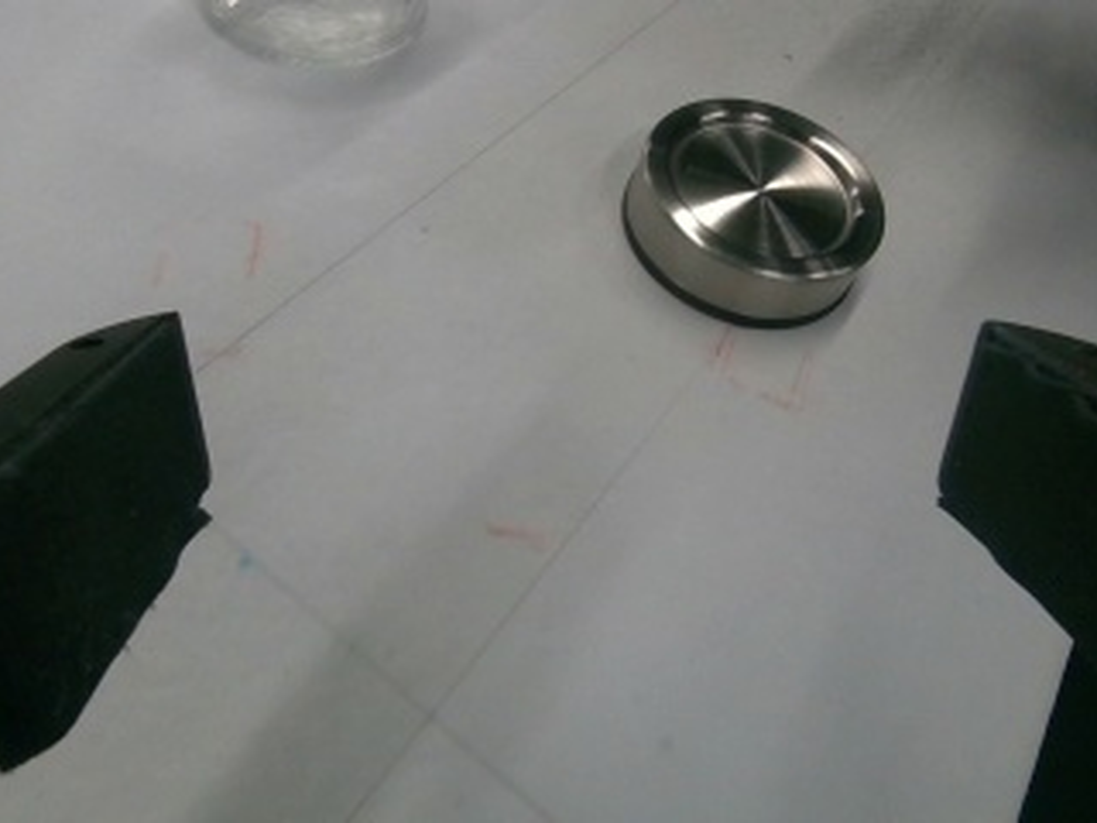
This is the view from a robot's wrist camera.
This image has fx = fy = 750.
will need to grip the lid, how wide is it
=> 0.067 m
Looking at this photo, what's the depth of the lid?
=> 0.206 m
